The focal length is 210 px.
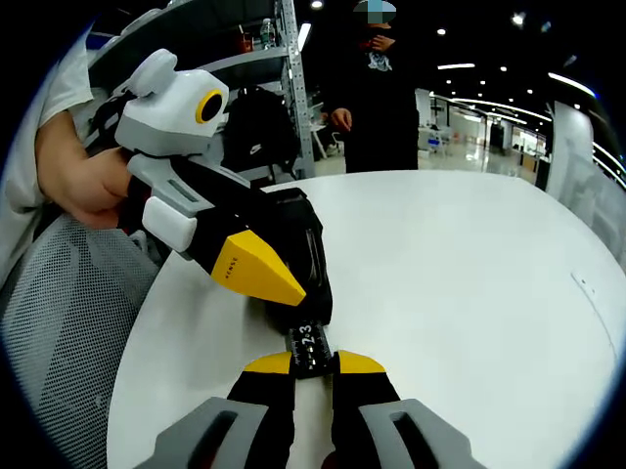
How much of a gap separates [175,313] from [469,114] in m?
6.351

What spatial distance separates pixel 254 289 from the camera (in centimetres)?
10.0

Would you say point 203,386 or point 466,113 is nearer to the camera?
point 203,386

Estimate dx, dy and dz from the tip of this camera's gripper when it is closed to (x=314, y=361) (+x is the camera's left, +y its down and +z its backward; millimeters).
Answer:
(5, 3, 20)

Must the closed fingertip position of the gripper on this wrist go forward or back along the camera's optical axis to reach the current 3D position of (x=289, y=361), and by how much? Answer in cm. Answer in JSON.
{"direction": "back", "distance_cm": 3.5}

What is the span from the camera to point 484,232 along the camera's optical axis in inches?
9.14

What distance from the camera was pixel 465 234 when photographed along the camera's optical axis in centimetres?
23.5

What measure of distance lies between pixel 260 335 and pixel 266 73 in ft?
4.871

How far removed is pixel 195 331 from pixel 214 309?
0.031 meters

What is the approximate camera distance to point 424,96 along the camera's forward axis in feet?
11.841

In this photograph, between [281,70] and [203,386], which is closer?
[203,386]

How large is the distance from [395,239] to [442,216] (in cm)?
11.4

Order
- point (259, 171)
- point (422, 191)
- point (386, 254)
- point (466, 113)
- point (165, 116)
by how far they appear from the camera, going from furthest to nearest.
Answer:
point (466, 113)
point (259, 171)
point (422, 191)
point (386, 254)
point (165, 116)

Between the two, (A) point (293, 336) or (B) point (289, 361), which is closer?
(B) point (289, 361)

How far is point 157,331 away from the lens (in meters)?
0.155

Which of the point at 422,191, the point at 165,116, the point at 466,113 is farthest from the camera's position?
the point at 466,113

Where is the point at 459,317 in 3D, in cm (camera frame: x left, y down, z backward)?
(-12.2, 5.9, -13.9)

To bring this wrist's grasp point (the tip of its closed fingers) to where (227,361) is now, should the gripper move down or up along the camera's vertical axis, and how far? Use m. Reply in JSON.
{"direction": "down", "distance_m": 0.027}

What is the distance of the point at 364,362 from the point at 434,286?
126 millimetres

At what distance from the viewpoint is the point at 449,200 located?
32.5 centimetres

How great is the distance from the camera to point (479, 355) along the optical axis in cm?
10.5

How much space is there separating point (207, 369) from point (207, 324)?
4.9cm

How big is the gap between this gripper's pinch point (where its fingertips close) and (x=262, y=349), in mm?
51

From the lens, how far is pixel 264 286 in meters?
0.101

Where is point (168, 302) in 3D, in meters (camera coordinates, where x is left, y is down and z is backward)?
(0.171, 0.064, -0.190)

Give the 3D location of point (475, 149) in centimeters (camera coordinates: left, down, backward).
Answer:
(-390.6, -239.6, -353.3)

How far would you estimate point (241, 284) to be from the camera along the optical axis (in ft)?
0.317
